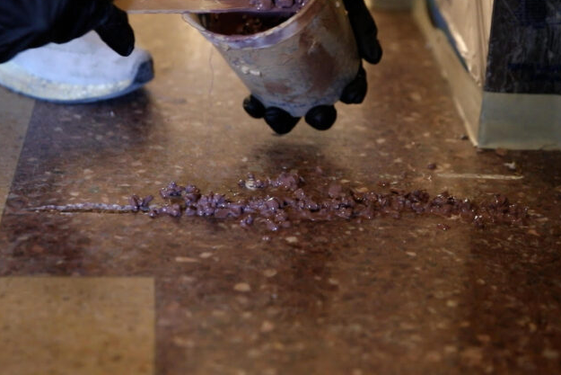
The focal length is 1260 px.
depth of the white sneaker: 106.7 cm.
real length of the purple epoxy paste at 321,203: 29.2 cm.
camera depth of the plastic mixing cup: 86.8 cm.
